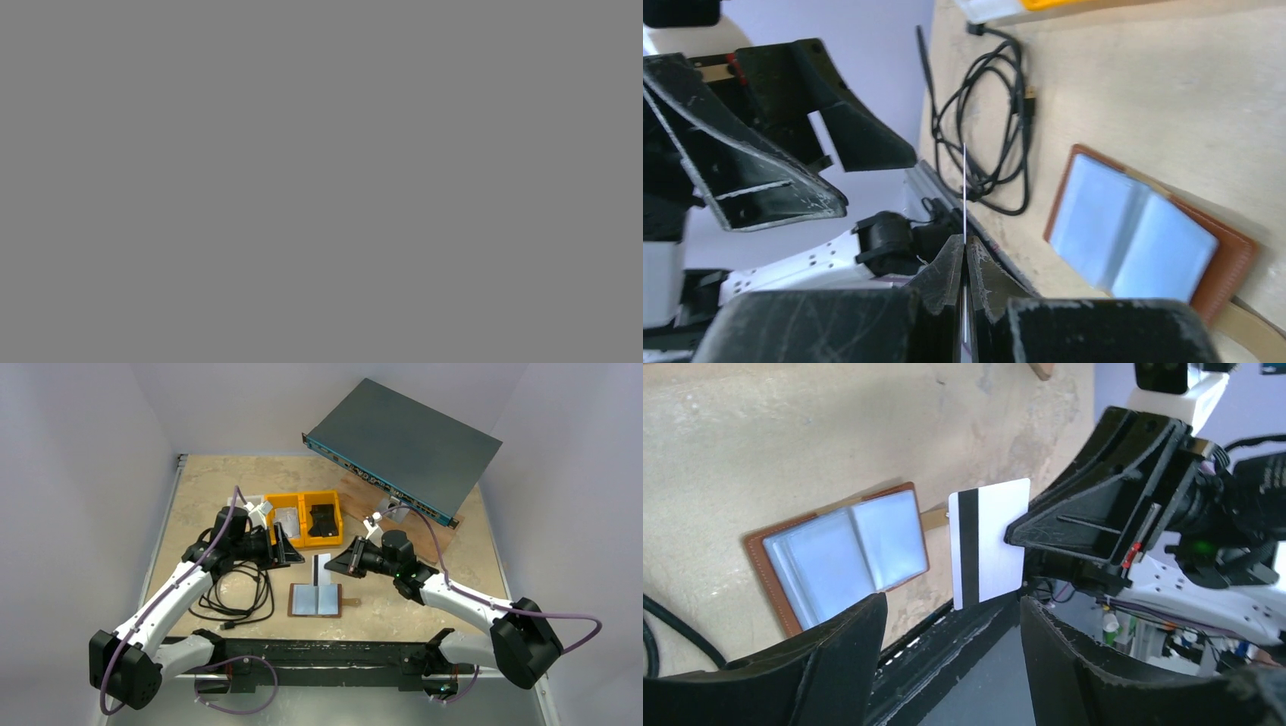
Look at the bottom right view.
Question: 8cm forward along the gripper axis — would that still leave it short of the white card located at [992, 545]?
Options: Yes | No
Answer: No

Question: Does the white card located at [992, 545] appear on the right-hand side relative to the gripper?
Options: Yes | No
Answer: Yes

